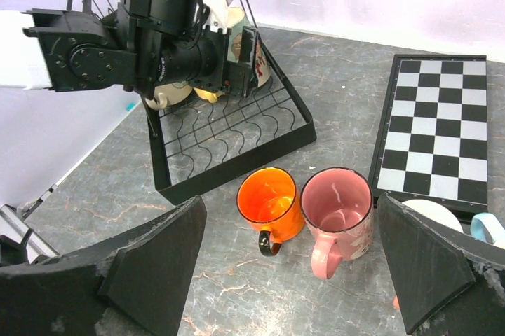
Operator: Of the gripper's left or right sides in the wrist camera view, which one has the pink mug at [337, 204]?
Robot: right
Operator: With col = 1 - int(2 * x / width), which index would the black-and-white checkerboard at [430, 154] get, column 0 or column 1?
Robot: column 0
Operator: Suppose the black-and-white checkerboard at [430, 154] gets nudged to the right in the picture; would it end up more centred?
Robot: no
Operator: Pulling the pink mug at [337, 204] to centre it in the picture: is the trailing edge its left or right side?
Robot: right
